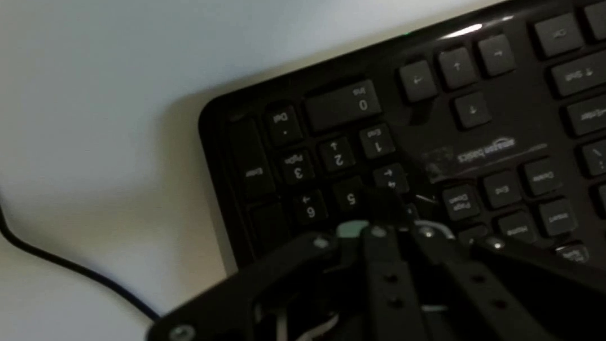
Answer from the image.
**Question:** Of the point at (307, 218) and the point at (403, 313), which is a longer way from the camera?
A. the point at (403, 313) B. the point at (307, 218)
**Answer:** B

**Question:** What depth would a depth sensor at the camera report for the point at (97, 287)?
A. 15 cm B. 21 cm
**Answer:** B

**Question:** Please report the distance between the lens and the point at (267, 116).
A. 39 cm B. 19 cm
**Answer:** B

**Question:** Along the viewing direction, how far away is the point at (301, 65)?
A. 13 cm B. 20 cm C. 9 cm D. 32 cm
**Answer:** B

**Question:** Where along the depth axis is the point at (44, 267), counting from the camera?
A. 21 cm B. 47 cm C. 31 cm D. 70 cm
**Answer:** A

